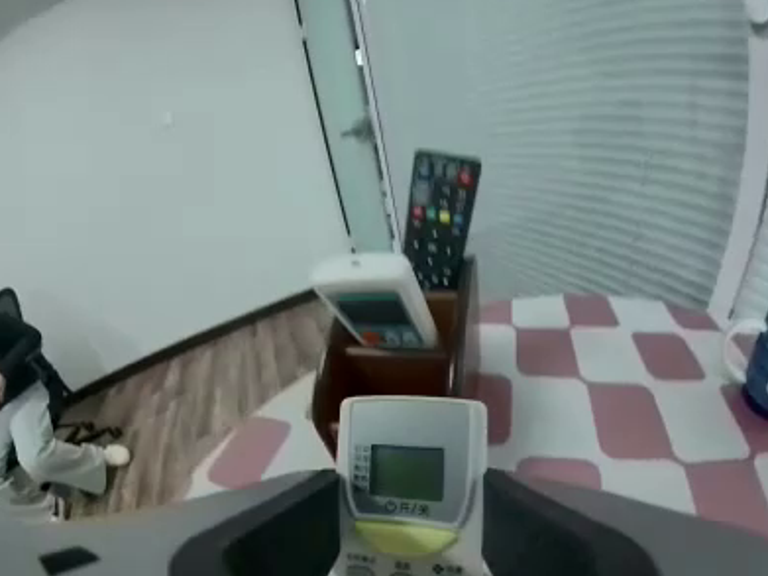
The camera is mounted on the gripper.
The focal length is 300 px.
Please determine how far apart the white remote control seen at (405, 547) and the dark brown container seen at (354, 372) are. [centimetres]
15.7 cm
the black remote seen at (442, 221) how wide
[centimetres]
4.7 cm
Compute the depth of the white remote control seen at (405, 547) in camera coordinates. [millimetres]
83 mm
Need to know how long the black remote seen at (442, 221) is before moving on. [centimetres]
10.4 cm
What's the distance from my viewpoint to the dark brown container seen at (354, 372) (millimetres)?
230 mm
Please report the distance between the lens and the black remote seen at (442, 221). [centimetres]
21.1 cm
